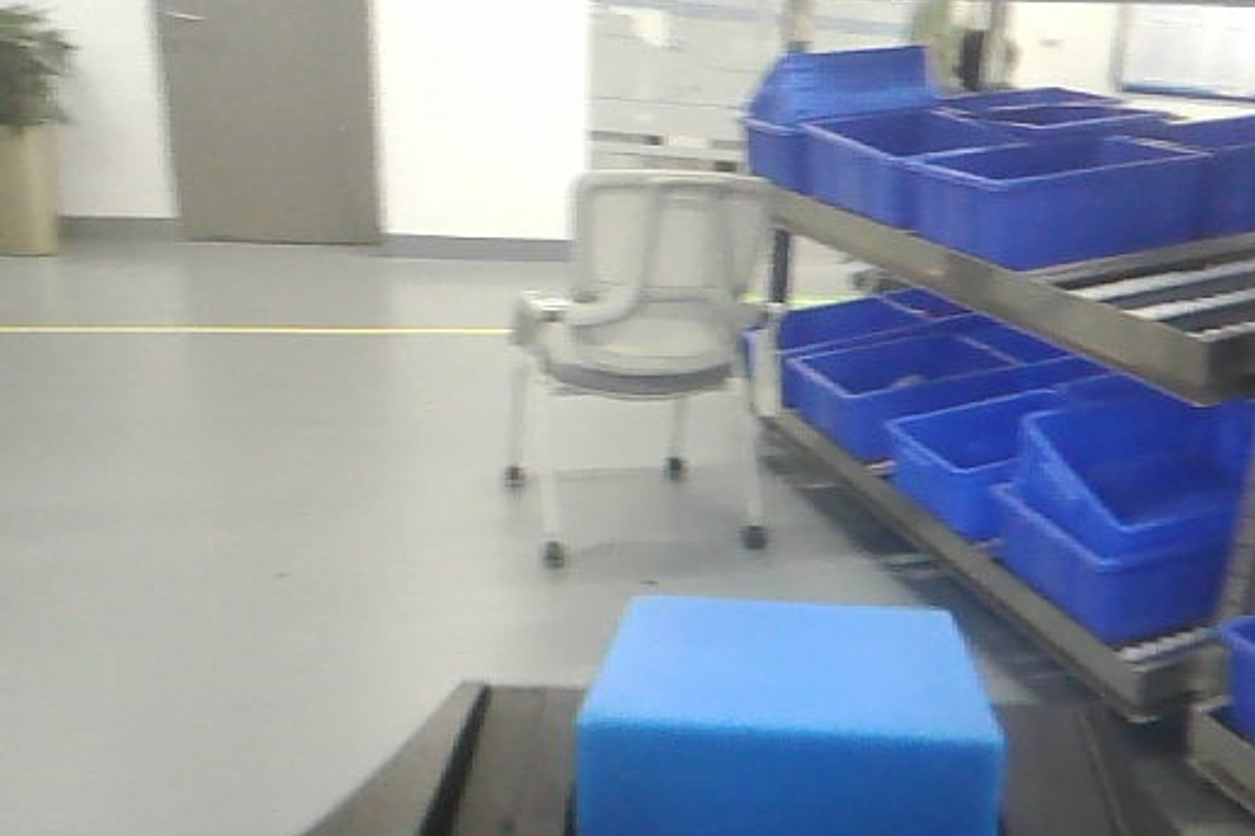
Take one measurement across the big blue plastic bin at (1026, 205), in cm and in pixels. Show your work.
True size ≈ 49.2 cm
Edges: (918, 219), (1197, 185)
Apparent size = sqrt((1197 - 918)^2 + (219 - 185)^2) = 281 px
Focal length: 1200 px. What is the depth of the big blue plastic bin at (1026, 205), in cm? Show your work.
Distance = focal length * true size / apparent size = 1200 * 49.2 / 281 = 210.1 cm
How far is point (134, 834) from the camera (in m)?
1.657
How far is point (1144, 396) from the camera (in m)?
2.130
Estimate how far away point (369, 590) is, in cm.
236.1
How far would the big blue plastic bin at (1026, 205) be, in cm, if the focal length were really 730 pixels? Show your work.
Distance = focal length * true size / apparent size = 730 * 49.2 / 281 = 127.8 cm
